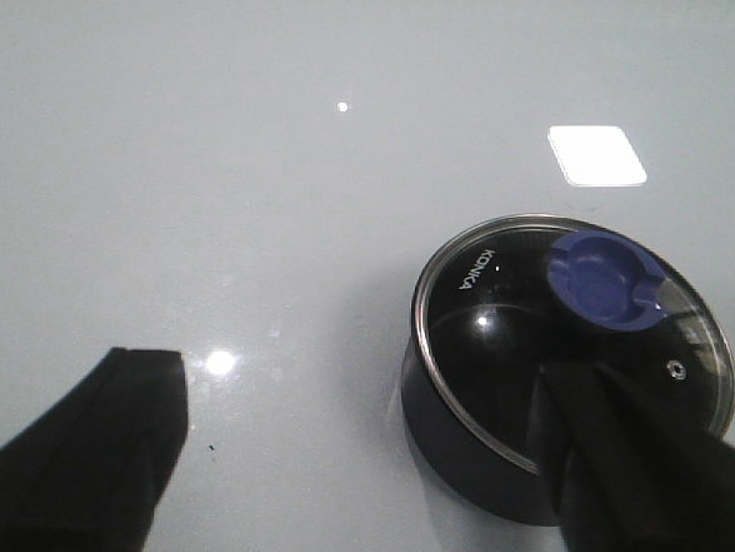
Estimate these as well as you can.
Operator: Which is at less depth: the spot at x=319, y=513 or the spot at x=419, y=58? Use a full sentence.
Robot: Depth-wise, of the spot at x=319, y=513 and the spot at x=419, y=58, the nearer is the spot at x=319, y=513.
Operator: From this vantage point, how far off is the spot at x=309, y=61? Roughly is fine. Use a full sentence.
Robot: The estimated depth of the spot at x=309, y=61 from the camera is 618mm.
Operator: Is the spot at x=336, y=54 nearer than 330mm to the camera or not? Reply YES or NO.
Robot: NO
